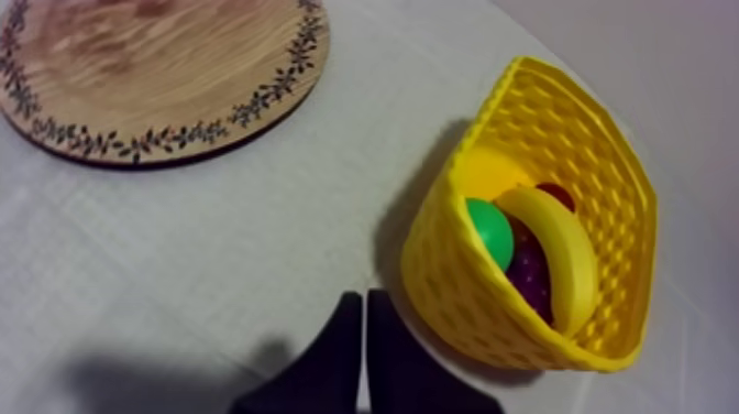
the banana at pixel column 565, row 259 camera range ... 26.6 centimetres
the yellow basket at pixel column 462, row 304 z distance from camera ... 22.6 centimetres
nearer the camera, pixel column 666, row 211 or pixel column 341, row 207 ... pixel column 341, row 207
